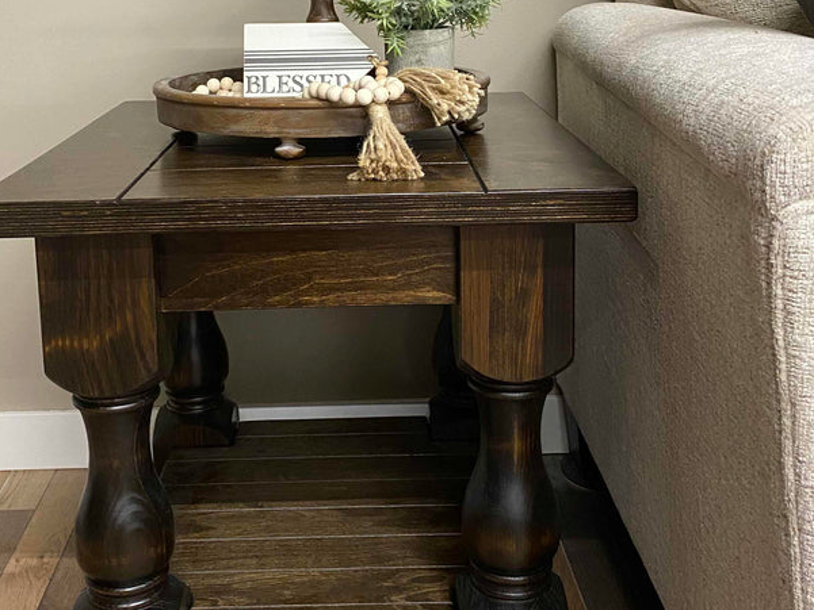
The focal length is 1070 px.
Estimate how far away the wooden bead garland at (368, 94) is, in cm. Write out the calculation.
Edge pixels: (206, 81), (469, 121)
Actual size ≈ 24.8 cm
Size in pixels = √((469 − 206)² + (121 − 81)²) = 266 px
Depth = focal length × actual size / size in pixels = 1070 × 24.8 / 266 = 99.8 cm
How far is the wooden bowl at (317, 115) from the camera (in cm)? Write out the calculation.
Edge pixels: (156, 110), (480, 119)
Actual size ≈ 30.6 cm
Size in pixels = √((480 − 156)² + (119 − 110)²) = 324 px
Depth = focal length × actual size / size in pixels = 1070 × 30.6 / 324 = 101.1 cm
